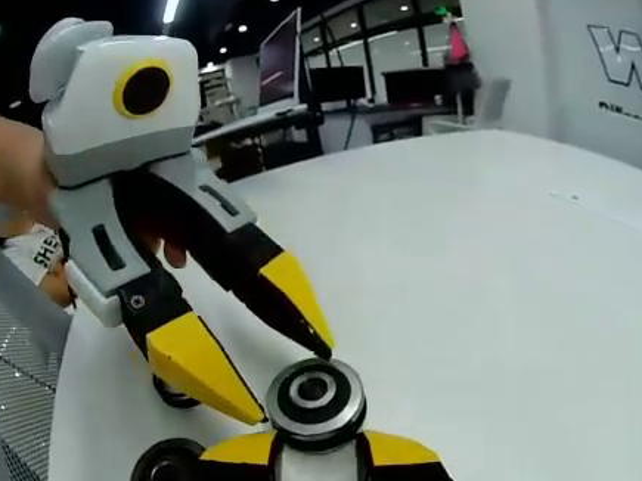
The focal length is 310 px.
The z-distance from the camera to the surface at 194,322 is 10.1 cm.
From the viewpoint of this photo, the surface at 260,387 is 14.6 cm away.
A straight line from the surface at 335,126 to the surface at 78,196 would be 201.1 cm long.
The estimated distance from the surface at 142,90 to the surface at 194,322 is 9.7 cm.
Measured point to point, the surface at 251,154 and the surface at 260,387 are 308.6 cm apart.
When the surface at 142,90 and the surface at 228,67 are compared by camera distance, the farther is the surface at 228,67.
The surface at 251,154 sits 300.8 cm from the camera.
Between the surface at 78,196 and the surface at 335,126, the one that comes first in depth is the surface at 78,196.
